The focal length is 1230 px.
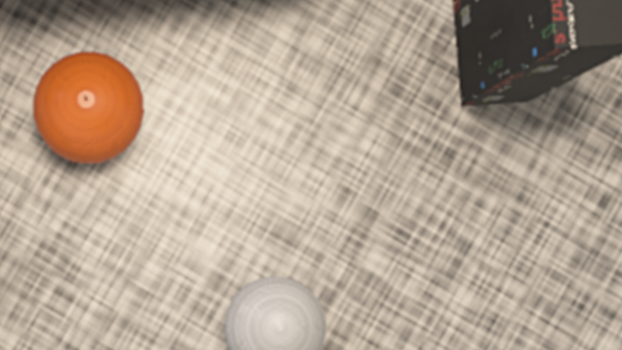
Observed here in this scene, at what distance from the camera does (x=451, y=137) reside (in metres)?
0.868

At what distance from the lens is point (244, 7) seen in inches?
33.78

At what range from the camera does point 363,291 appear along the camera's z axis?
2.787 ft

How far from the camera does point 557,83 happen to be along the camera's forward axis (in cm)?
79.9

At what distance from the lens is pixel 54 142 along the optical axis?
0.782 m

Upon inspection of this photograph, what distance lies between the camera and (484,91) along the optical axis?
31.89 inches
